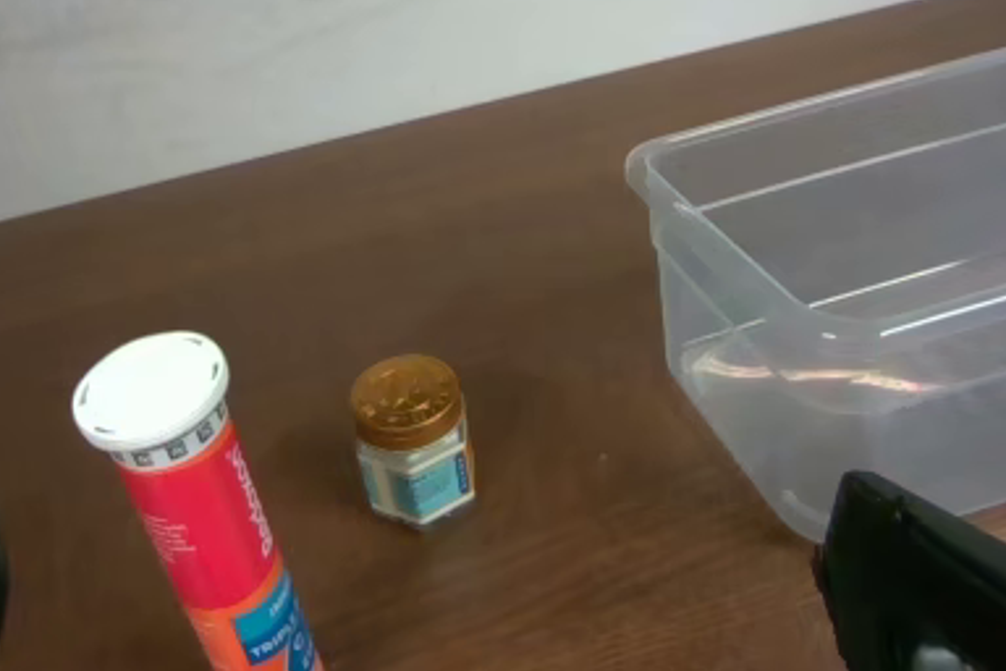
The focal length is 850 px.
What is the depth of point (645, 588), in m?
0.273
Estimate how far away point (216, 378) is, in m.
0.177
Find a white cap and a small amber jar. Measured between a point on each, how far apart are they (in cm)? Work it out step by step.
White cap: at (153, 386), depth ~ 17.7 cm
Small amber jar: at (404, 394), depth ~ 29.4 cm
Difference across the image ~ 5.6 cm
Depth difference = 29.4 - 17.7 = 11.7 cm
Straight-line distance = sqrt(difference across the image**2 + depth difference**2) = sqrt(5.6**2 + 11.7**2) = 13.0 cm
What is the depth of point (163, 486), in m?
0.176
